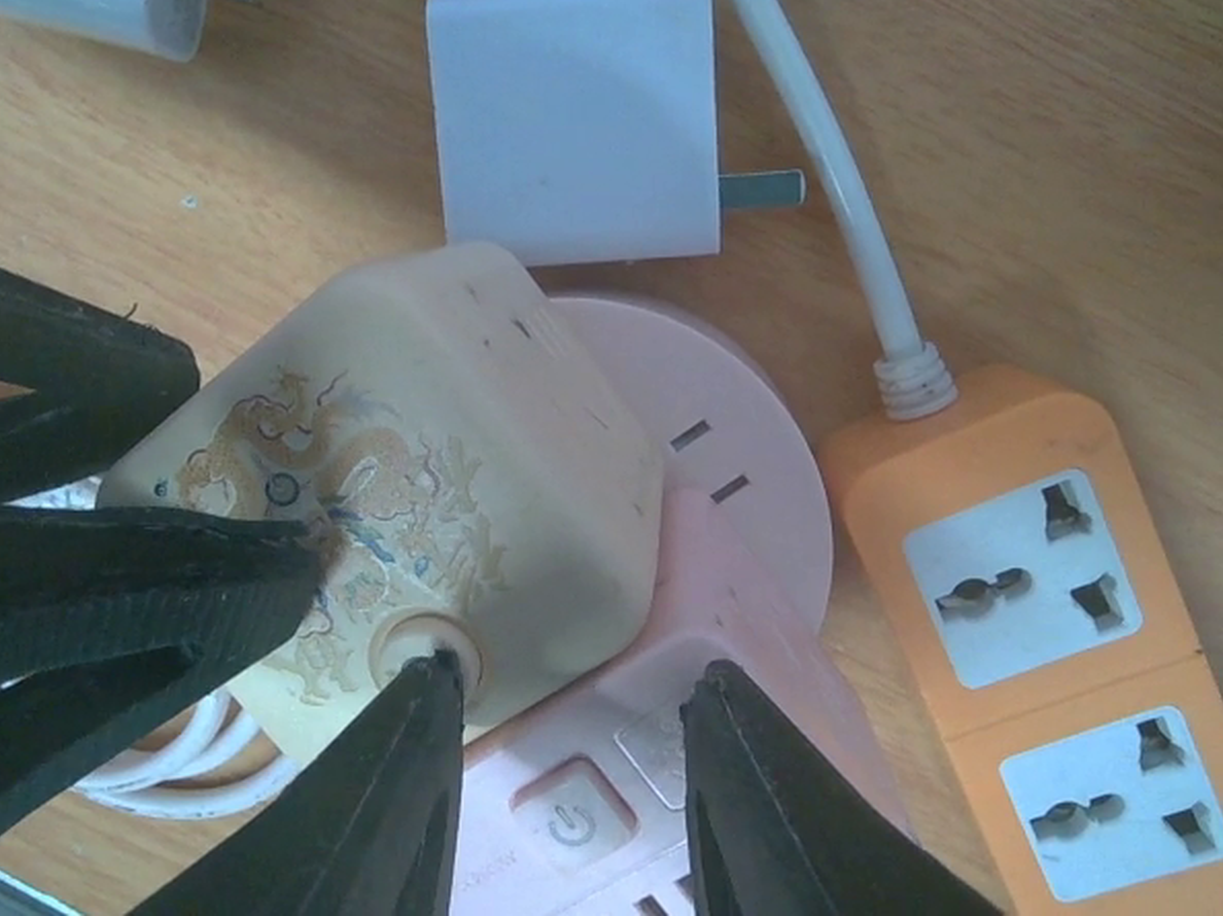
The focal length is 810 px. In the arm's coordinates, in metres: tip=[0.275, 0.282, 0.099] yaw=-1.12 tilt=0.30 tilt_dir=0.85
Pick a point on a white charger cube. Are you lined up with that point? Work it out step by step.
White charger cube: at (573, 114)
Going straight down, the gripper lands at: (578, 692)
Gap right in the image ≈ -0.008 m
Gap up in the image ≈ 0.077 m
Image right, in the arm's axes = (cos(yaw), sin(yaw)) = (cos(-1.12), sin(-1.12)) = (0.436, -0.900)
Image up, in the arm's axes = (-sin(yaw), cos(yaw)) = (0.900, 0.436)
Move = gap right × image right + gap up × image up = -0.008 × (0.436, -0.900) + 0.077 × (0.900, 0.436) = (0.066, 0.041) m
New position = tip + move = (0.275, 0.282) + (0.066, 0.041) = (0.341, 0.323) m
Distance to move = √(0.066² + 0.041²) = 0.078 m
Lined up (within 0.02 m)? 0.078 ≥ 0.02, so no
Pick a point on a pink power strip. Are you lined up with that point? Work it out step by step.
Pink power strip: at (752, 525)
Going straight down, the gripper lands at: (578, 692)
Gap right in the image ≈ 0.025 m
Gap up in the image ≈ 0.003 m
Image right, in the arm's axes = (cos(yaw), sin(yaw)) = (cos(-1.12), sin(-1.12)) = (0.436, -0.900)
Image up, in the arm's axes = (-sin(yaw), cos(yaw)) = (0.900, 0.436)
Move = gap right × image right + gap up × image up = 0.025 × (0.436, -0.900) + 0.003 × (0.900, 0.436) = (0.014, -0.021) m
New position = tip + move = (0.275, 0.282) + (0.014, -0.021) = (0.289, 0.261) m
Distance to move = √(0.014² + (-0.021)²) = 0.025 m
Lined up (within 0.02 m)? 0.025 ≥ 0.02, so no
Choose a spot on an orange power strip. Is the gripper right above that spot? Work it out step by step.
Orange power strip: at (1030, 630)
Going straight down, the gripper lands at: (578, 692)
Gap right in the image ≈ 0.076 m
Gap up in the image ≈ -0.016 m, after correcting for the viewing angle (in raw pixels, the point is above the landing spot)
Image right, in the arm's axes = (cos(yaw), sin(yaw)) = (cos(-1.12), sin(-1.12)) = (0.436, -0.900)
Image up, in the arm's axes = (-sin(yaw), cos(yaw)) = (0.900, 0.436)
Move = gap right × image right + gap up × image up = 0.076 × (0.436, -0.900) + (-0.016) × (0.900, 0.436) = (0.019, -0.075) m
New position = tip + move = (0.275, 0.282) + (0.019, -0.075) = (0.294, 0.207) m
Distance to move = √(0.019² + (-0.075)²) = 0.077 m
Lined up (within 0.02 m)? 0.077 ≥ 0.02, so no
